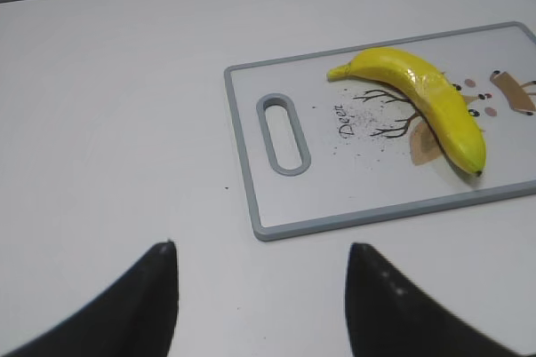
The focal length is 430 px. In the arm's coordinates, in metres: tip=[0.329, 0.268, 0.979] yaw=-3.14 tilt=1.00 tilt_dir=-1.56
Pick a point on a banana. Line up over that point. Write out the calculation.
Banana: pixel (390, 66)
Going straight down, the gripper lands: below the picture
Gap right in the picture ≈ 0.134 m
Gap up in the picture ≈ 0.305 m
Picture right, in the arm's axes = (cos(yaw), sin(yaw)) = (cos(-3.14), sin(-3.14)) = (-1.000, -0.002)
Picture up, in the arm's axes = (-sin(yaw), cos(yaw)) = (0.002, -1.000)
Move = gap right * picture right + gap up * picture up = 0.134 * (-1.000, -0.002) + 0.305 * (0.002, -1.000) = (-0.133, -0.305) m
New position = tip + move = (0.329, 0.268) + (-0.133, -0.305) = (0.196, -0.037) m
Length of the move = sqrt((-0.133)^2 + (-0.305)^2) = 0.333 m
Lined up before the move (within 0.02 m)? 0.333 >= 0.02, so no
